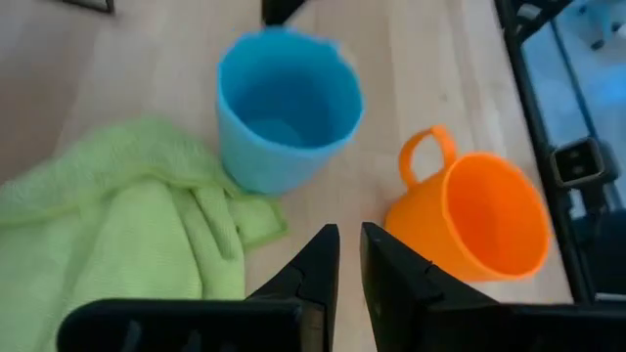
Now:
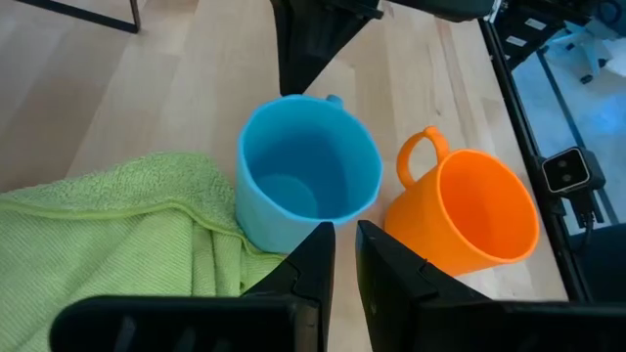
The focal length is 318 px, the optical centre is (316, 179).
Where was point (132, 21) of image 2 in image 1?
[103, 0]
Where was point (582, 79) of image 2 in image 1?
[593, 45]
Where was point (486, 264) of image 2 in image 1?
[492, 277]
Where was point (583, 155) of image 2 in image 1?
[597, 147]
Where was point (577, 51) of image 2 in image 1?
[590, 14]
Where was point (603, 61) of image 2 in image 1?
[617, 25]
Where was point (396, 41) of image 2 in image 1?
[401, 16]
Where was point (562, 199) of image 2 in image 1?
[572, 190]
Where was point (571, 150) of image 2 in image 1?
[585, 141]
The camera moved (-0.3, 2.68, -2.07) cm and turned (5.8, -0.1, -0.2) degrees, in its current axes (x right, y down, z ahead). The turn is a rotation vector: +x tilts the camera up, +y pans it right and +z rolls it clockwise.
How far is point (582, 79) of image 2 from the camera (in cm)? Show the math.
Same point in image 1: (593, 45)
Lens distortion: small
Without the rotation = (593, 45) rotated by (-5.8, 0.1, 0.2) degrees = (584, 82)
Disparity in y = 82 - 79 = 3 px, too small to triangulate
Depth by eye ≈ 233.5 cm
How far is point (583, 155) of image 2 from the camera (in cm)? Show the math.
Same point in image 1: (597, 147)
Lens distortion: small
Without the rotation = (597, 147) rotated by (-5.8, 0.1, 0.2) degrees = (597, 180)
Disparity in y = 180 - 155 = 25 px
Pixels from centre = 180 - 179 = 1 px
Depth = (focal length * move down - pixels from centre * move ahead) / disparity = (318 * 2.68 - 1 * (-2.07)) / 25 = (852.24 - (-2.07)) / 25 = 854.31 / 25 = 34.2 cm
